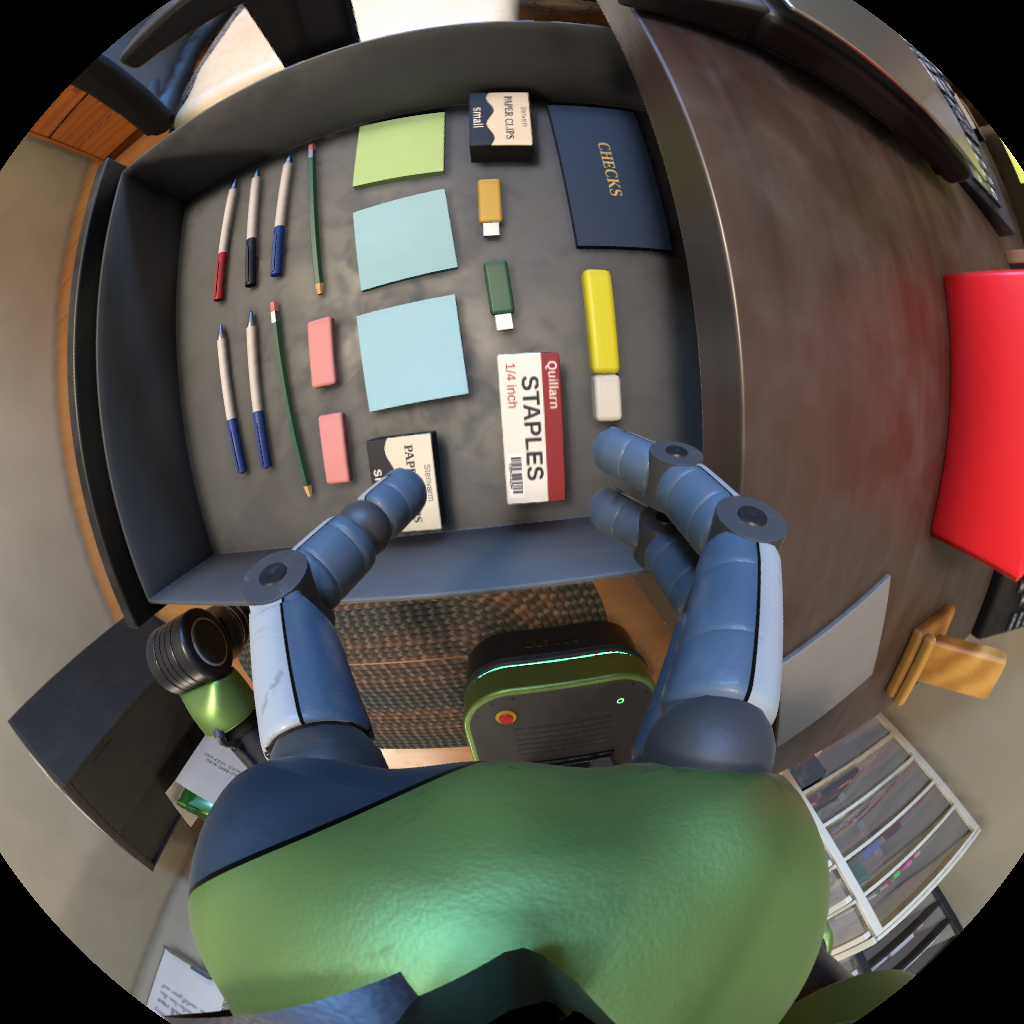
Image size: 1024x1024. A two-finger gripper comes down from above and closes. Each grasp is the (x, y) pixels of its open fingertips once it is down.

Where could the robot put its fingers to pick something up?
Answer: [[486, 430], [572, 424]]

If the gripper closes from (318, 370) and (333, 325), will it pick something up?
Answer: No

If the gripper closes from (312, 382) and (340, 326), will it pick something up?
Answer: No

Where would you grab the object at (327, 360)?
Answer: [[302, 359], [350, 347]]

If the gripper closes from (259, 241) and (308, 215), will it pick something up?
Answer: No

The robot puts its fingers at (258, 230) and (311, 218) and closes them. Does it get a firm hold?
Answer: No

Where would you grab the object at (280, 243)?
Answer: [[267, 218], [302, 203]]

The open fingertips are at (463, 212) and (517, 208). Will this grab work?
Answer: Yes

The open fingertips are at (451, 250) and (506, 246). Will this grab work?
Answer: No

